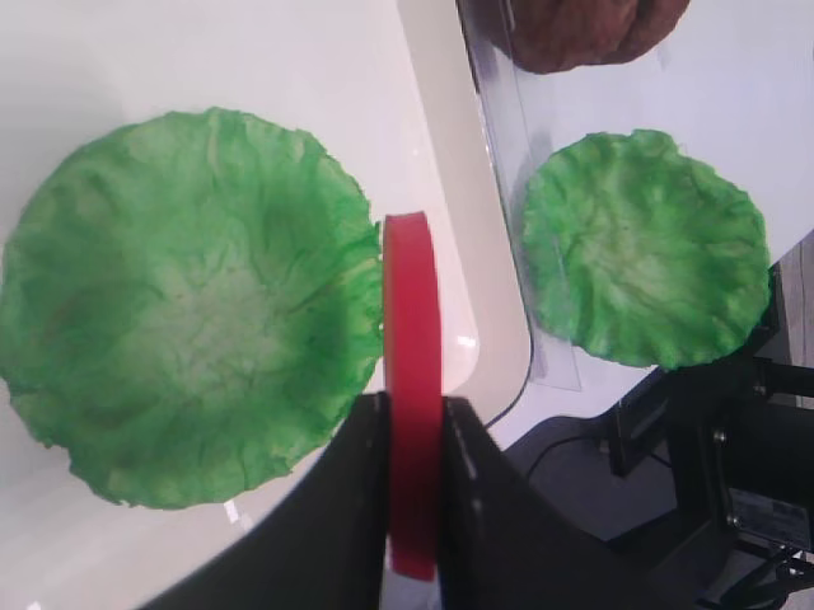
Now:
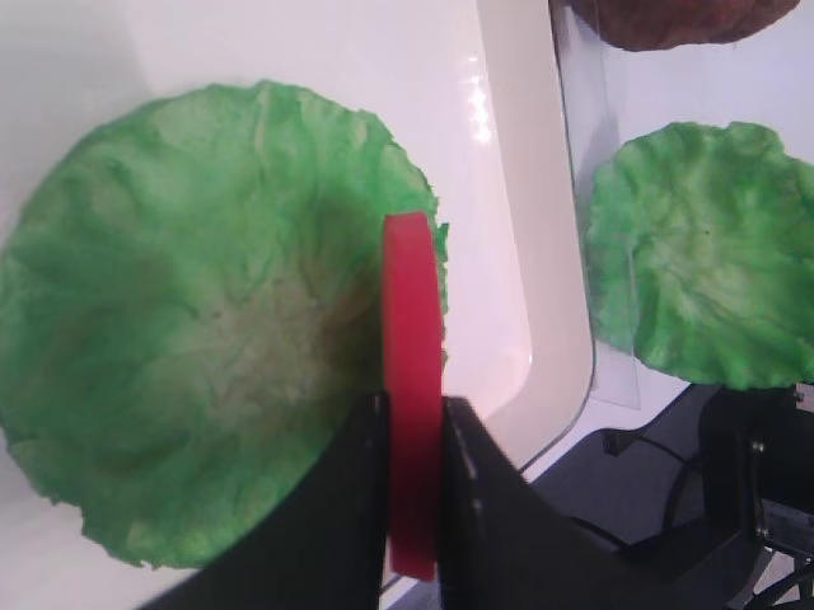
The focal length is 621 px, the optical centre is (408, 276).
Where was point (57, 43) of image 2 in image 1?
[48, 85]
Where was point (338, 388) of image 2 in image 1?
[289, 361]
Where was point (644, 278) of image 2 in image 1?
[579, 274]
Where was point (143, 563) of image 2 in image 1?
[121, 502]
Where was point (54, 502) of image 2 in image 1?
[47, 446]
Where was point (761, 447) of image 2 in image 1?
[722, 437]
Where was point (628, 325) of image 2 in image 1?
[565, 315]
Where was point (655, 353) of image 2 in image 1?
[596, 342]
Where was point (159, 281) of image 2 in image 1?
[131, 268]
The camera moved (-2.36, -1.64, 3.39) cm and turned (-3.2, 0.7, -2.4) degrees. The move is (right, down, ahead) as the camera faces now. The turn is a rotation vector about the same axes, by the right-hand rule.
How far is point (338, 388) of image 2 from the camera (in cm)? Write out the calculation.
In image 1: (289, 361)
Lens distortion: small
Corrected for the turn = (289, 361) rotated by (3.2, -0.7, 2.4) degrees = (279, 321)
Parallax in y = 321 - 388 = -67 px
Pixels from centre = 321 - 276 = 45 px
Depth = (focal length * move down - pixels from centre * move ahead) / parallax = (621 * (-1.64) - 45 * 3.39) / (-67) = (-1018.44 - 152.55) / (-67) = -1170.99 / (-67) = 17.5 cm
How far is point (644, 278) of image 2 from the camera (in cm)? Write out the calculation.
In image 1: (579, 274)
Lens distortion: small
Corrected for the turn = (579, 274) rotated by (3.2, -0.7, 2.4) degrees = (572, 246)
Parallax in x = 572 - 644 = -72 px
Pixels from centre = 572 - 408 = 164 px
Depth = (focal length * move right - pixels from centre * move ahead) / parallax = (621 * (-2.36) - 164 * 3.39) / (-72) = (-1465.56 - 555.96) / (-72) = -2021.52 / (-72) = 28.1 cm
